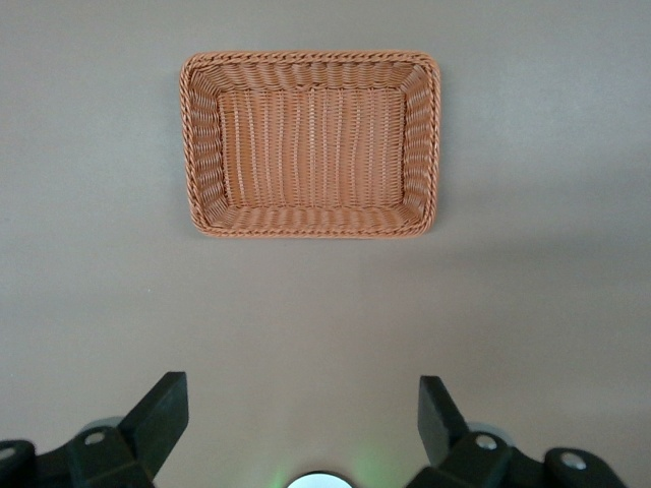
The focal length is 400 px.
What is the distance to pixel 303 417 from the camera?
0.690 meters

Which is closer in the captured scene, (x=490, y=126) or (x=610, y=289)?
(x=490, y=126)

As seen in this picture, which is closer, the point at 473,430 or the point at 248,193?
the point at 473,430

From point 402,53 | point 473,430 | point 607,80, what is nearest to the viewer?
point 473,430

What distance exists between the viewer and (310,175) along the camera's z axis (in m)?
0.597

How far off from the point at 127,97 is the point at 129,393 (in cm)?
49.4

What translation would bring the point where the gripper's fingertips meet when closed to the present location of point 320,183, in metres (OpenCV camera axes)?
(-0.002, -0.161, 0.435)

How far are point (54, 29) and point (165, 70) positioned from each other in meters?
0.165

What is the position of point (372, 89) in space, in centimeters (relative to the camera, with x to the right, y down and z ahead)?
(6.4, -22.9, 56.7)

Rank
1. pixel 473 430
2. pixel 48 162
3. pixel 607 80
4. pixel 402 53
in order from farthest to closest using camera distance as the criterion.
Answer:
pixel 48 162 → pixel 607 80 → pixel 402 53 → pixel 473 430

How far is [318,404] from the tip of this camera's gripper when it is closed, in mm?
560

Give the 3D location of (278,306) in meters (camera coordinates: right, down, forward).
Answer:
(-0.083, 0.095, 0.647)

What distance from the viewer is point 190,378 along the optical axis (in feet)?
2.222

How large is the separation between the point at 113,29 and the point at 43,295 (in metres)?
0.435

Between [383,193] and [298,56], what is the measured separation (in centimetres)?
22.6

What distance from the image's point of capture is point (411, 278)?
2.077ft

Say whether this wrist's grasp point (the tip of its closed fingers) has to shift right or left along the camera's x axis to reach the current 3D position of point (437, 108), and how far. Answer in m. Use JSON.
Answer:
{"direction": "right", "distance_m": 0.154}

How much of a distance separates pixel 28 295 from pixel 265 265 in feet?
1.318

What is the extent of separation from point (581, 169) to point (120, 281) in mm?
746

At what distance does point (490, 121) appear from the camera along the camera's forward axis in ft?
1.904

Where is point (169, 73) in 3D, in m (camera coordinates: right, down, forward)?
(-0.234, -0.256, 0.574)

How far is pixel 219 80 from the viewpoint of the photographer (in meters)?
0.550

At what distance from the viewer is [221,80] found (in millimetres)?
551

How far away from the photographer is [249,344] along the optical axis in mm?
662

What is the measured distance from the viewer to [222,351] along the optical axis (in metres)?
0.666

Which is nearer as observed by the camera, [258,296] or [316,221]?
[316,221]

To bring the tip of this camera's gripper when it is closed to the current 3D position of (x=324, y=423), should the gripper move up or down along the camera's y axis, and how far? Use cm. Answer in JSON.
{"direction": "down", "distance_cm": 24.6}
